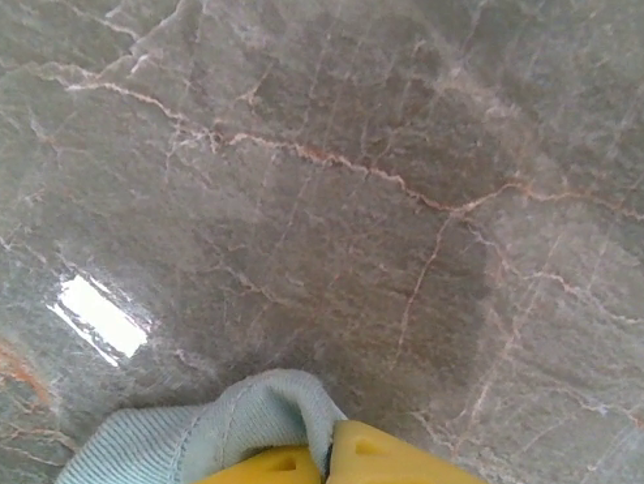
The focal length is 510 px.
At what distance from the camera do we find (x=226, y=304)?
89 millimetres

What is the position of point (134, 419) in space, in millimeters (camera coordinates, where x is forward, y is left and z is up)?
(92, 34, -33)

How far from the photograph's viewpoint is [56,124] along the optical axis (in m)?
0.081

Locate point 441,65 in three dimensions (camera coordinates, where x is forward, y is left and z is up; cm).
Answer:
(7.7, -1.8, 2.6)

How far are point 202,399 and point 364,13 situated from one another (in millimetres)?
71

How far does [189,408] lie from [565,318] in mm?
69

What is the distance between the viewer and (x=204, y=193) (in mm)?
84

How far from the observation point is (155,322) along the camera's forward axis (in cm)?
9.0

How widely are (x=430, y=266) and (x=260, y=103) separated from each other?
0.038m

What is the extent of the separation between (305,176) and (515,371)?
5.0 centimetres

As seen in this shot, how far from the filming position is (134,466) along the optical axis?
88 millimetres

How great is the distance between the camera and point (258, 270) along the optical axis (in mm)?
87

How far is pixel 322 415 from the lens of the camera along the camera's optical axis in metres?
0.080

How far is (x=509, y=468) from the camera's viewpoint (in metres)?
0.096

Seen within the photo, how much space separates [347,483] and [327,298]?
3.2 centimetres

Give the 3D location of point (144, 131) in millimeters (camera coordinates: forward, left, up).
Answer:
(81, 28, 17)

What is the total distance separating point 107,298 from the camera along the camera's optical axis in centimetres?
8.9

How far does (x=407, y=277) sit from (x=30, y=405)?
0.075 metres
